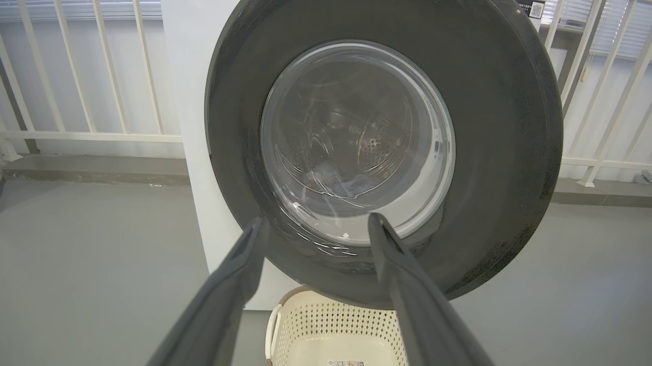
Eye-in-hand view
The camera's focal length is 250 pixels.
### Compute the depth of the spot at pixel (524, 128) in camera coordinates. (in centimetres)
It's 24.3 centimetres away.

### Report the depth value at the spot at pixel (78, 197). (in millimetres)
The camera is 1033 millimetres from the spot at pixel (78, 197).

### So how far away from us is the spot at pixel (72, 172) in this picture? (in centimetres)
109.6 centimetres from the camera.

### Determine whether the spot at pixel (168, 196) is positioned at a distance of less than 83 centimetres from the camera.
nope

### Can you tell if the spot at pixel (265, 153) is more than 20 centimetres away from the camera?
yep

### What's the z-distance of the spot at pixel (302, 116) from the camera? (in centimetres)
The spot at pixel (302, 116) sits about 44.5 centimetres away.

